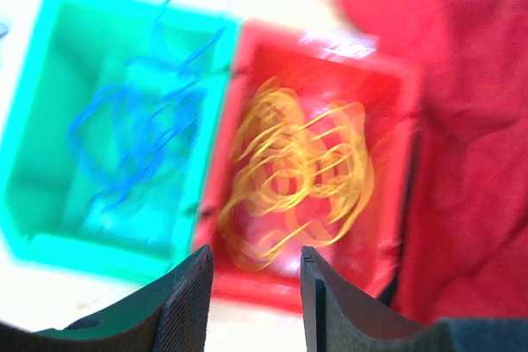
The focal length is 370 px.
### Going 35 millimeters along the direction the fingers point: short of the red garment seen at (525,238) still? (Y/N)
Y.

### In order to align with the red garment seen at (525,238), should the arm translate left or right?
Right, that's it.

